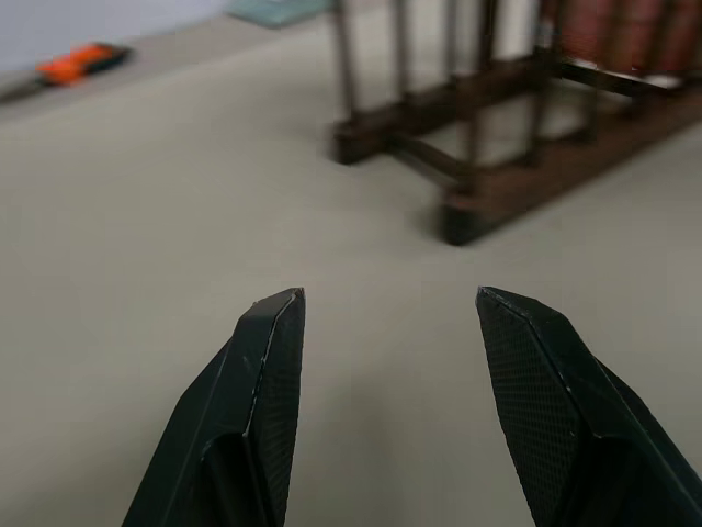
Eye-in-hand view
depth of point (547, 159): 202 mm.
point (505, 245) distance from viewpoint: 191 mm.
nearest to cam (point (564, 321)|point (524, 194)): Point (564, 321).
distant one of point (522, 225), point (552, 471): Point (522, 225).
